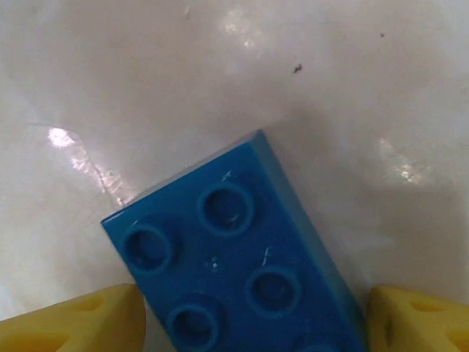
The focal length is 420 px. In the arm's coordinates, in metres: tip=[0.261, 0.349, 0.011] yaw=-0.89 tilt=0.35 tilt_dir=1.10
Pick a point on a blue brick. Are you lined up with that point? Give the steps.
Blue brick: pixel (225, 254)
Where the gripper would land: (259, 304)
Offset right in the picture ~ -0.003 m
Offset up in the picture ~ 0.020 m
Picture right, in the arm's axes = (cos(yaw), sin(yaw)) = (cos(-0.89), sin(-0.89)) = (0.629, -0.777)
Picture up, in the arm's axes = (-sin(yaw), cos(yaw)) = (0.777, 0.629)
Move = offset right * picture right + offset up * picture up = -0.003 * (0.629, -0.777) + 0.020 * (0.777, 0.629) = (0.014, 0.015) m
Target = tip + move = (0.261, 0.349) + (0.014, 0.015) = (0.275, 0.364) m
Length of the move = sqrt(0.014**2 + 0.015**2) = 0.021 m
Lined up (within 0.02 m)? 0.021 >= 0.02, so no
